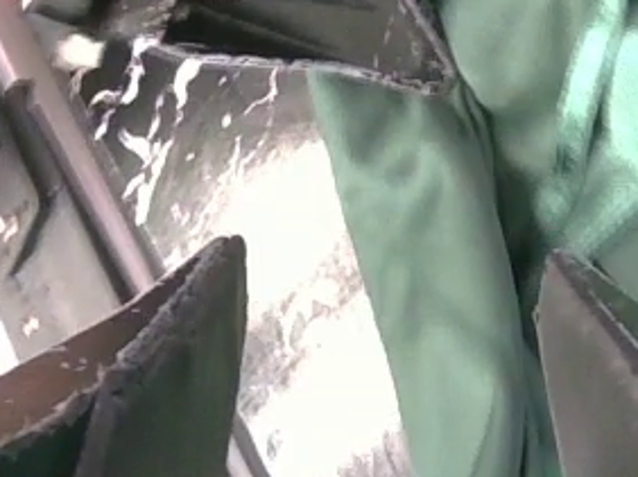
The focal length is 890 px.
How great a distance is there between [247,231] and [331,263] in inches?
1.86

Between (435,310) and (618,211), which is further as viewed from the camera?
(435,310)

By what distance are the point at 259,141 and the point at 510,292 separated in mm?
129

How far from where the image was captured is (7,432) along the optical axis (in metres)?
0.078

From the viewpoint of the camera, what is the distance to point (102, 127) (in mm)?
410

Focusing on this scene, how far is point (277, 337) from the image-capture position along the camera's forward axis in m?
0.336

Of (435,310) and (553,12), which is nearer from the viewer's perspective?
(553,12)

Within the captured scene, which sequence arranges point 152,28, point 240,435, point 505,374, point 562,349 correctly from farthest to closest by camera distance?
1. point 240,435
2. point 505,374
3. point 152,28
4. point 562,349

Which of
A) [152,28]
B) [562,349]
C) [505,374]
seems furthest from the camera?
[505,374]

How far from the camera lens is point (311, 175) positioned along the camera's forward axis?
0.306 meters

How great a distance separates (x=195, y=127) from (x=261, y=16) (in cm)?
15.1

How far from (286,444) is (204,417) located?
0.225 meters

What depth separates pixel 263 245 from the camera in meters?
0.333

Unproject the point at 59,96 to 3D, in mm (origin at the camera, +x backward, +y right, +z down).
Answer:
(-435, -125, -70)

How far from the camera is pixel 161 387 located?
0.336 feet

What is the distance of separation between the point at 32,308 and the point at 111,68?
15.2 cm

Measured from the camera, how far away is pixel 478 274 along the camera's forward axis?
22.8 centimetres

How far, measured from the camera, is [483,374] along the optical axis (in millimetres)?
226

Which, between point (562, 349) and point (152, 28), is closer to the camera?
point (562, 349)

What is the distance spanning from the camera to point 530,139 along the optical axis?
22.6cm

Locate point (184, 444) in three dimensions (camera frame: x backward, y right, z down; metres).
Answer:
(-0.113, -0.016, 0.025)

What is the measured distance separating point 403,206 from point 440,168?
0.053 feet

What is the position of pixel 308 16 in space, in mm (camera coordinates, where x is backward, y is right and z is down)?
(-207, -2, -53)
